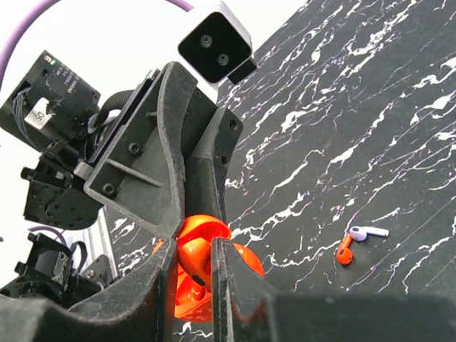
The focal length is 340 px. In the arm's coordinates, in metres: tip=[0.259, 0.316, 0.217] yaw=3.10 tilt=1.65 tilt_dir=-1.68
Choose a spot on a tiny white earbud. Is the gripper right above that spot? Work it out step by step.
Tiny white earbud: at (360, 232)
Where the gripper would land: (195, 243)
Error right in the picture: about 0.052 m
Error up in the picture: about 0.105 m
Picture right, in the arm's axes = (cos(yaw), sin(yaw)) = (cos(3.10), sin(3.10)) = (-0.999, 0.042)
Picture up, in the arm's axes = (-sin(yaw), cos(yaw)) = (-0.042, -0.999)
Move = error right * picture right + error up * picture up = 0.052 * (-0.999, 0.042) + 0.105 * (-0.042, -0.999) = (-0.056, -0.103) m
Goal = tip + move = (0.259, 0.316) + (-0.056, -0.103) = (0.203, 0.213) m
Length of the move = sqrt((-0.056)^2 + (-0.103)^2) = 0.117 m
Lined up (within 0.02 m)? 0.117 >= 0.02, so no
